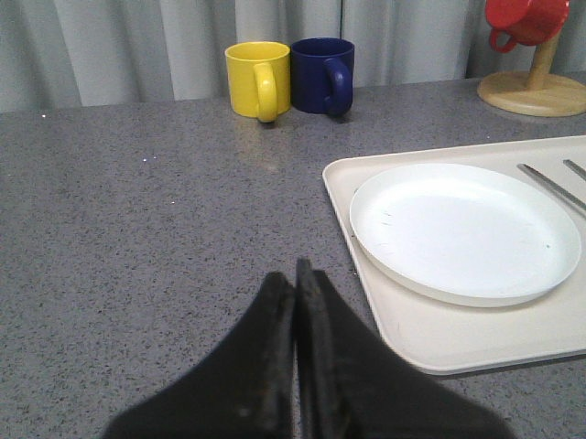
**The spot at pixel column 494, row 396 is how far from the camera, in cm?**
Depth: 27.5 cm.

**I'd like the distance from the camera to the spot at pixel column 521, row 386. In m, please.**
Its depth is about 0.280 m.

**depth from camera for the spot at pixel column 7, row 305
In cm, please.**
That's 34.9 cm.

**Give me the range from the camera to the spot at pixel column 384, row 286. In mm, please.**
350 mm from the camera.

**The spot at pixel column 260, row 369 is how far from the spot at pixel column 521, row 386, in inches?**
Just about 10.6 in.

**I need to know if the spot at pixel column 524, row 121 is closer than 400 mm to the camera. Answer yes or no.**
no

